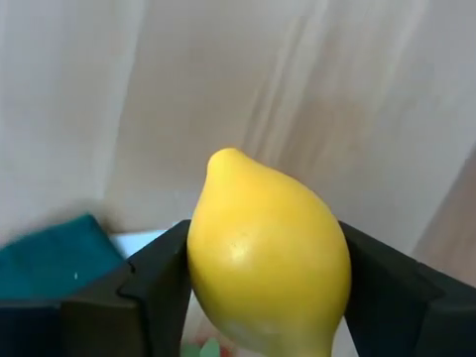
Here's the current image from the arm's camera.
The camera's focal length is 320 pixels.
[INFO] TCP lateral offset to the yellow lemon: 4 mm to the left
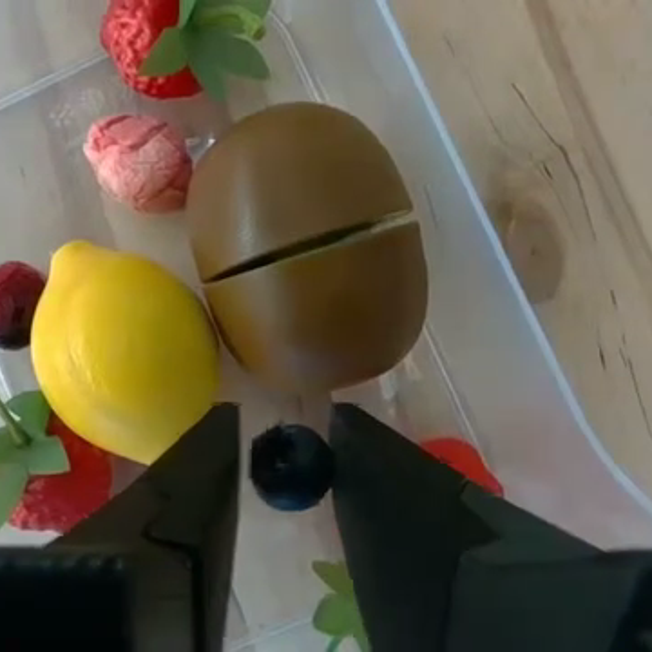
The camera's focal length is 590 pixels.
[INFO] TCP lateral offset to the cherry: 71 mm to the left
